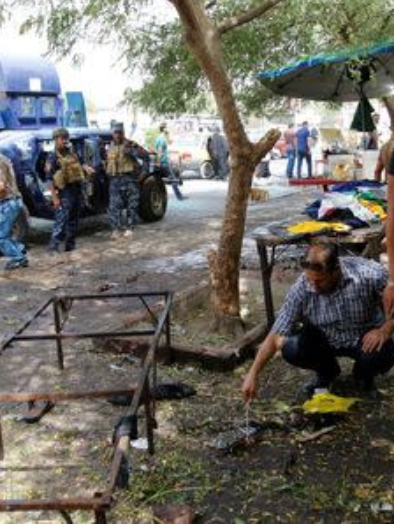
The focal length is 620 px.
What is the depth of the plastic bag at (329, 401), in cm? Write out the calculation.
Endpoints: (304, 402), (356, 402)
Physical span ~ 30.0 cm
Apparent span = 356 - 304 = 52 px
Depth = focal length * physical span / apparent span = 620 * 30.0 / 52 = 357.7 cm
